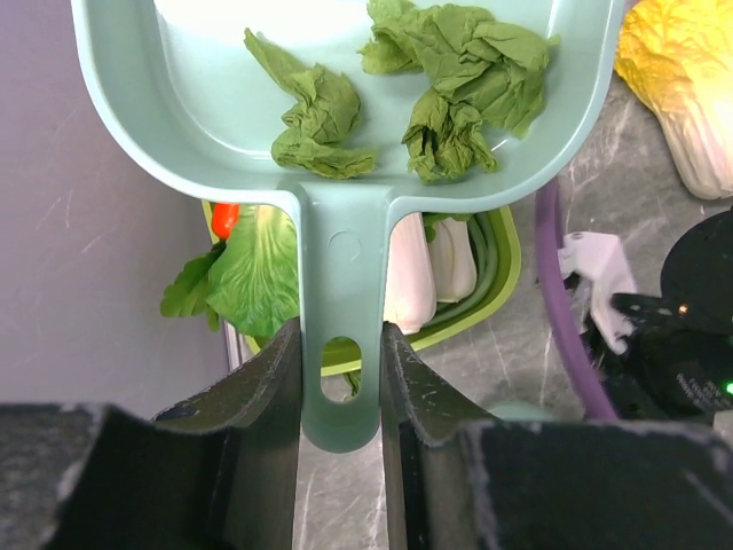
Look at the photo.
Query: If the pale teal dustpan seen at (181, 96) were moved halfway toward the thin teal handle seen at (345, 232), would it then be right of the thin teal handle seen at (345, 232) in the camera's view?
Options: no | yes
Result: no
Query: If objects were handed over in order from the top of the image to the bottom, which of the thin teal handle seen at (345, 232) or the pale teal dustpan seen at (181, 96) would be handed over first?
Options: the thin teal handle | the pale teal dustpan
Result: the pale teal dustpan
Query: If a laser pointer's dot moved from the pale teal dustpan seen at (181, 96) to the thin teal handle seen at (345, 232) on a screen displaying this picture, would it travel right or left?
Options: left | right
Result: right
